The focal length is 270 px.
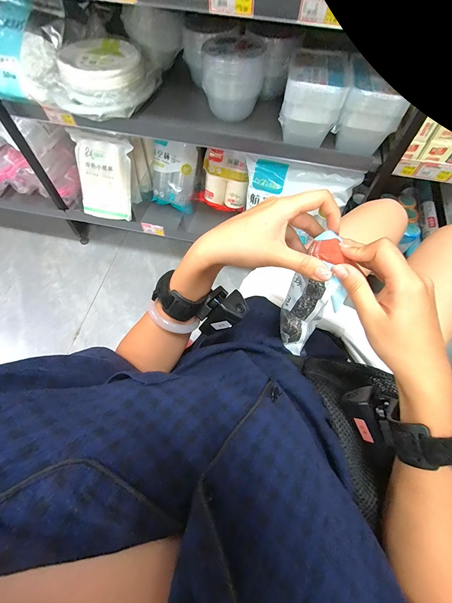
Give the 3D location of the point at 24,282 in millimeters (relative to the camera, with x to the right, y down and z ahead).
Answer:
(-688, -63, 920)

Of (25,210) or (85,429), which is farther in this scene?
(25,210)

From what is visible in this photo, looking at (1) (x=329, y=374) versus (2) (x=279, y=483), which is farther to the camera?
(1) (x=329, y=374)

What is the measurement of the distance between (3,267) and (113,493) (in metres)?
1.087

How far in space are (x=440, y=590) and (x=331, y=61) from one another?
79.7cm

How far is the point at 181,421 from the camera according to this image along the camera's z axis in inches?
7.22

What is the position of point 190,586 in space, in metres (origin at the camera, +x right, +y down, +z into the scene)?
(-0.016, 0.125, 0.119)

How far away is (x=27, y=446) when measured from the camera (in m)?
0.134

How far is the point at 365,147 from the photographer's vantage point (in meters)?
0.580

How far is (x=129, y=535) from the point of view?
127mm

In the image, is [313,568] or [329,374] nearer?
[313,568]

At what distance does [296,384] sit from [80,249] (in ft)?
3.160

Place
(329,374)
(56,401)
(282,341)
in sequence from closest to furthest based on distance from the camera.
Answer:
(56,401), (329,374), (282,341)

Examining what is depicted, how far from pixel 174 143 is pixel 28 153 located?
1.289 feet

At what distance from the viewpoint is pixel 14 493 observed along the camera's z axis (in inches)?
4.75

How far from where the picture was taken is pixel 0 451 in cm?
12.9

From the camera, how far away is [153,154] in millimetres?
826

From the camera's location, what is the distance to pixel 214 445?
6.92 inches

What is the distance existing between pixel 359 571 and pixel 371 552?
23mm

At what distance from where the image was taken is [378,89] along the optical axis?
500 mm

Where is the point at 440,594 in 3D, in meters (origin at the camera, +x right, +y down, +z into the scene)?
(0.168, 0.229, 0.210)

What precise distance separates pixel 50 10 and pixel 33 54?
3.92 inches

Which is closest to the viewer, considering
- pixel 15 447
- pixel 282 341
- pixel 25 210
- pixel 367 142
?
pixel 15 447
